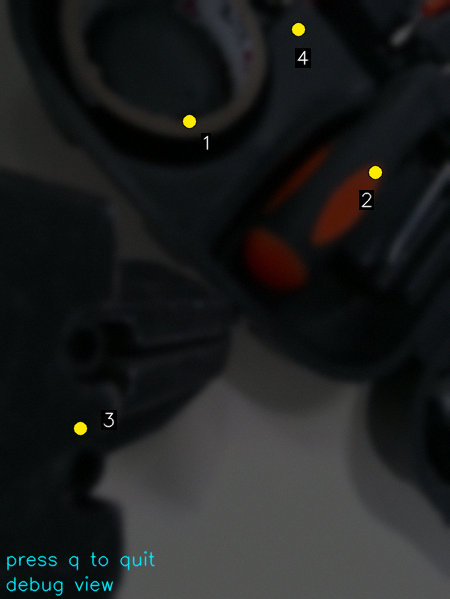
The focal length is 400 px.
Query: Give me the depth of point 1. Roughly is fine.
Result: 0.12 m
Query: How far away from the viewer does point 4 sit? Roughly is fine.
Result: 0.14 m
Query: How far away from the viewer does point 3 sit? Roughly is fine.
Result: 0.06 m
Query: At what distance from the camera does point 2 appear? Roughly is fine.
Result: 0.12 m
